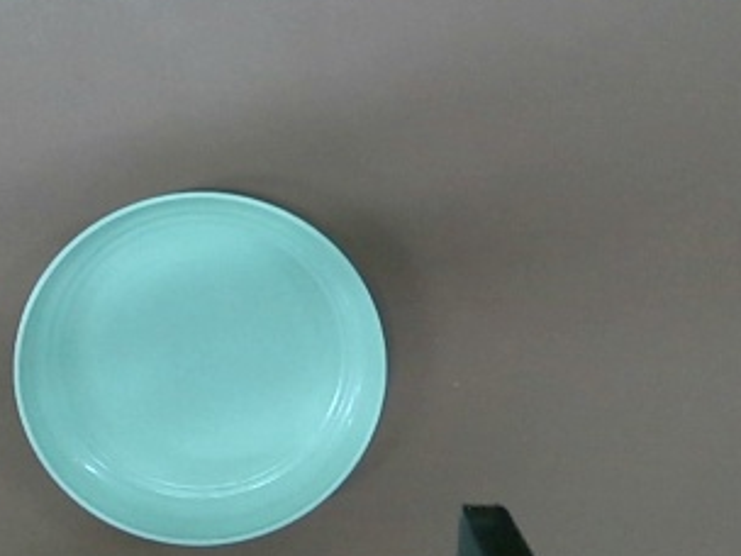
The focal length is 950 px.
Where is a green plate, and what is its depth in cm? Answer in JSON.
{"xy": [198, 340], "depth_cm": 52.2}
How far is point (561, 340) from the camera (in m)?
0.533
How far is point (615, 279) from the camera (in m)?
0.528
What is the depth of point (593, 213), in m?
0.521
